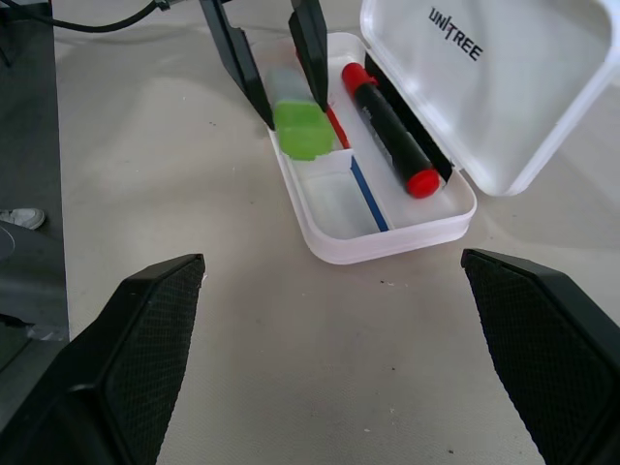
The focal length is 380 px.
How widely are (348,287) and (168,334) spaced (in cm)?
13.1

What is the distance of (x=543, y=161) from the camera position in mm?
173

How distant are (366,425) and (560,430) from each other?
0.107 m

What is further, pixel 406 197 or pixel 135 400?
pixel 406 197

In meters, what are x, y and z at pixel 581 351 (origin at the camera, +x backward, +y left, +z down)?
(-0.061, -0.044, 0.019)

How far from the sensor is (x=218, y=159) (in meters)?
0.253

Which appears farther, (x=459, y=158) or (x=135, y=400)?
(x=459, y=158)

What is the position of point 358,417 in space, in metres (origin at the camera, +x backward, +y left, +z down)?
(-0.162, -0.024, 0.078)

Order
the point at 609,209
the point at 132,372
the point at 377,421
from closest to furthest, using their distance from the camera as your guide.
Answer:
1. the point at 132,372
2. the point at 377,421
3. the point at 609,209

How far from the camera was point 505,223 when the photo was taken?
21.6 cm

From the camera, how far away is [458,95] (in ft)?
0.688

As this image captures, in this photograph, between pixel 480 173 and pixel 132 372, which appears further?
pixel 480 173

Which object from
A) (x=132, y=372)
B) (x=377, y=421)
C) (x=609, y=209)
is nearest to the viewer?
(x=132, y=372)

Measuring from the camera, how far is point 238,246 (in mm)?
217

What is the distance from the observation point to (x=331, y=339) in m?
0.182

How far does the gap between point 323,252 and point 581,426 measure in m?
0.140

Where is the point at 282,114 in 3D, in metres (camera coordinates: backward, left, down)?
(-0.201, 0.011, -0.062)

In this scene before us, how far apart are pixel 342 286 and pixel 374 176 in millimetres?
75

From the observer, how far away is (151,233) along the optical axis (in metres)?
0.220

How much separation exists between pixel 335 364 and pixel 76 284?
0.468ft

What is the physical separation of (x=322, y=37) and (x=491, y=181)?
118 mm

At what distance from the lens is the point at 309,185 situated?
0.773 ft

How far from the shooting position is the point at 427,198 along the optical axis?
0.729ft
